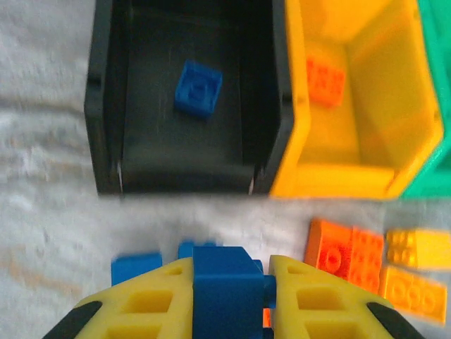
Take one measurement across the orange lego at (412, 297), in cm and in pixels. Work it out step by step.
True size ≈ 3.1 cm
Edges: (408, 311), (420, 277)
Size in the image = sqrt((420 - 408)^2 + (311 - 277)^2) = 36 px
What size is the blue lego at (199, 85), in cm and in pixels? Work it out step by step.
True size ≈ 3.9 cm
Edges: (190, 113), (206, 67)
Size in the image = sqrt((206 - 190)^2 + (113 - 67)^2) = 49 px
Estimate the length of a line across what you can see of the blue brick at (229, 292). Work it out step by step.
True size ≈ 1.7 cm
Edges: (194, 292), (264, 293)
Size in the image = sqrt((264 - 194)^2 + (293 - 292)^2) = 70 px
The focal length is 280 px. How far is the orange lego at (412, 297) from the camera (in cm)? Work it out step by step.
Distance = focal length * true size / size in the image = 280 * 3.1 / 36 = 24.1 cm
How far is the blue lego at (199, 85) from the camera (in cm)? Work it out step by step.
Distance = focal length * true size / size in the image = 280 * 3.9 / 49 = 22.3 cm
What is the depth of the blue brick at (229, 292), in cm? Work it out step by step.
Distance = focal length * true size / size in the image = 280 * 1.7 / 70 = 6.8 cm
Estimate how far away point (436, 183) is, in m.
0.241
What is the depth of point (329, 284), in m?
0.070
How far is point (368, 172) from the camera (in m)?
0.219
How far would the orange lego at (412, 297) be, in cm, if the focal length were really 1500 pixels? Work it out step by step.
Distance = focal length * true size / size in the image = 1500 * 3.1 / 36 = 129.2 cm
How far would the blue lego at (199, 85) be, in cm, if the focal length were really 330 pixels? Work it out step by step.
Distance = focal length * true size / size in the image = 330 * 3.9 / 49 = 26.3 cm
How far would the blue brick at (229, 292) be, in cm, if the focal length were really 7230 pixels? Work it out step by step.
Distance = focal length * true size / size in the image = 7230 * 1.7 / 70 = 175.6 cm
